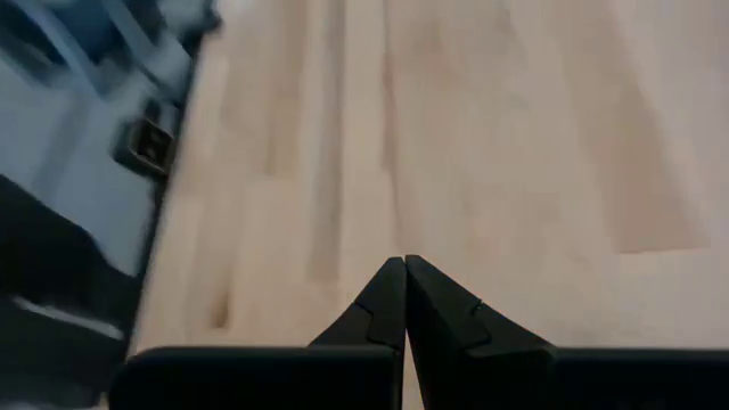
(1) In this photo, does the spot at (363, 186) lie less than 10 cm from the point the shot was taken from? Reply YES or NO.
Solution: NO.
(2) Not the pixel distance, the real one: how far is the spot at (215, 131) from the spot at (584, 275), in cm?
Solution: Approximately 35.8 cm.
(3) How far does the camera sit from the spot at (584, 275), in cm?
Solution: Approximately 23.9 cm.
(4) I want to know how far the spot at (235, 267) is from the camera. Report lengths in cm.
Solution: Approximately 31.5 cm.
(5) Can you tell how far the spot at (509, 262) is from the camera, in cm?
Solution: Approximately 25.5 cm.
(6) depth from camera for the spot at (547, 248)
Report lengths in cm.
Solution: Approximately 25.1 cm.
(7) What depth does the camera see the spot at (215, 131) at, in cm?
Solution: Approximately 38.6 cm.
